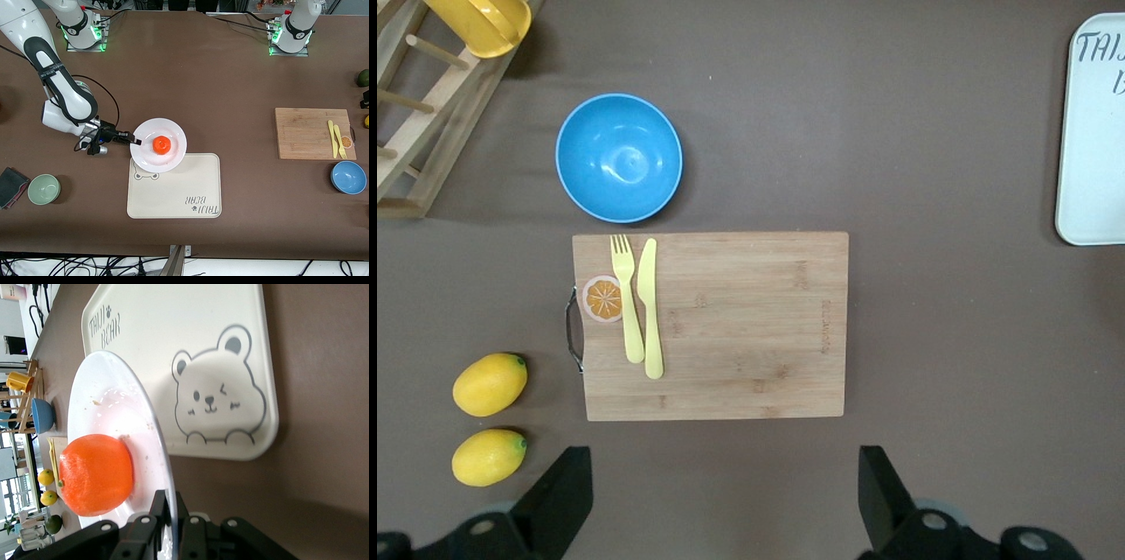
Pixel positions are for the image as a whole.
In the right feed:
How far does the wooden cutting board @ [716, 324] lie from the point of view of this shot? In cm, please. I'd say 55.7 cm.
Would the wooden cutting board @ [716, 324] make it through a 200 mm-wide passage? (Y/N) N
